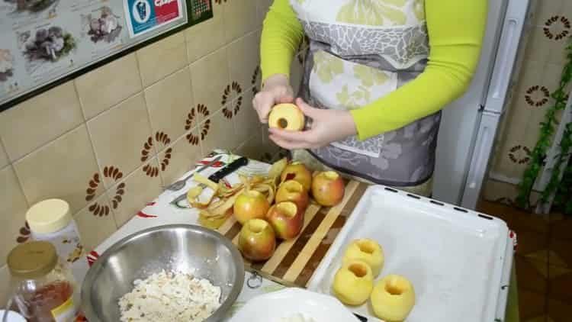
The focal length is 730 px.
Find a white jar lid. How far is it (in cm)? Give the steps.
Location: (49, 216)
Edge pixels: (27, 221), (69, 211)
Size in the image = √((69 − 27)² + (221 − 211)²) = 43 px
True size ≈ 6.8 cm
Distance from the camera = focal length × true size / size in the image = 730 × 6.8 / 43 = 115.4 cm
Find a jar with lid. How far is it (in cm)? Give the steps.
Location: (57, 230)
Edge pixels: (36, 203), (86, 269)
Size in the image = √((86 − 36)² + (269 − 203)²) = 83 px
True size ≈ 13.1 cm
Distance from the camera = focal length × true size / size in the image = 730 × 13.1 / 83 = 115.2 cm
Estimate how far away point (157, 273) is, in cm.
126.3
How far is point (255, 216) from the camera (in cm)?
131.8
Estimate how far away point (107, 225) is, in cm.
134.9
